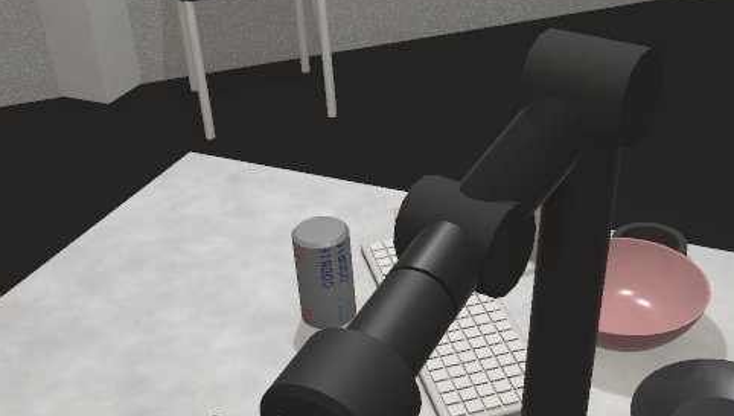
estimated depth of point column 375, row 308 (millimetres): 566
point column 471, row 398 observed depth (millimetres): 1019
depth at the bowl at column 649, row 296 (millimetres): 1155
